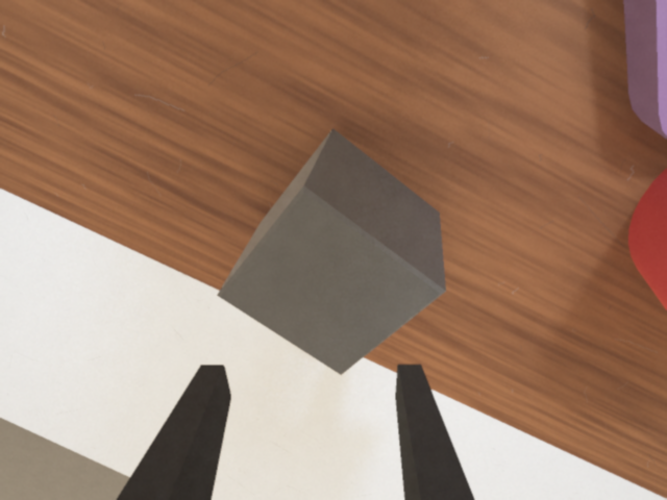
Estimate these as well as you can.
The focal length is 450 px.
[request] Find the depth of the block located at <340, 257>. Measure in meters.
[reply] 0.13
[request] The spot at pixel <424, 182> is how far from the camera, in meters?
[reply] 0.16
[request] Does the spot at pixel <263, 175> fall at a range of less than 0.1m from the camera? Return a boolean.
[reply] False
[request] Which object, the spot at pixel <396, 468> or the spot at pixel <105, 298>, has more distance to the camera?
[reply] spot at pixel <396, 468>
